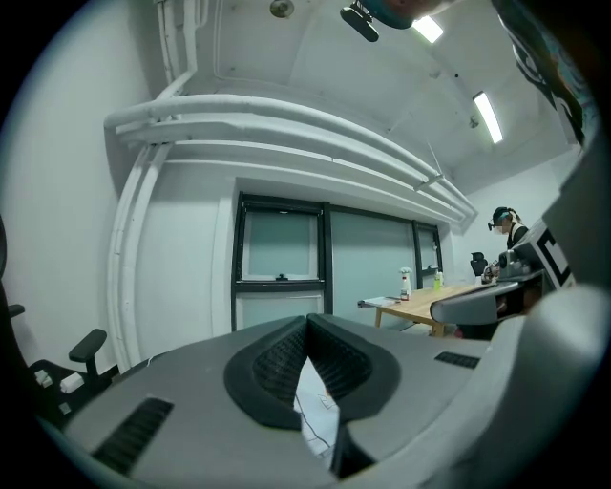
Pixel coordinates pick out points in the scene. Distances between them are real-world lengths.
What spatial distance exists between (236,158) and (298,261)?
112.3 cm

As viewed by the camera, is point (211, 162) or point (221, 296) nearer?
point (221, 296)

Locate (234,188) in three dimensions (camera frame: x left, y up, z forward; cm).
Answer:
(56.3, 42.9, 106.1)

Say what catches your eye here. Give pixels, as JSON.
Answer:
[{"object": "tablecloth", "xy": [315, 414]}]

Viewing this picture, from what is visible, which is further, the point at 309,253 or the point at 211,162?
the point at 309,253

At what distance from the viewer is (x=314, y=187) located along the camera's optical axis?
4.118ft

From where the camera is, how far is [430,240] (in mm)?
2237

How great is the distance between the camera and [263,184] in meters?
1.189

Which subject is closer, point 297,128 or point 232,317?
point 297,128

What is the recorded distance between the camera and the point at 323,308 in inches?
54.84

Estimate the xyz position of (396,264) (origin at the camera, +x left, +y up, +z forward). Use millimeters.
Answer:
(-1297, -315, 1806)

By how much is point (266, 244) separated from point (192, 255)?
0.663m

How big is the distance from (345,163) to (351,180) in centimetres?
22.8

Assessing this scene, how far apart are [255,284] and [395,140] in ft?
9.184

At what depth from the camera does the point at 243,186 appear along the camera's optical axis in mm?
1198

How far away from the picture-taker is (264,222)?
1.388 m

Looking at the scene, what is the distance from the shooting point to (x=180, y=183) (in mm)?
907

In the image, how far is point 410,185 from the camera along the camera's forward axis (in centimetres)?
143.2
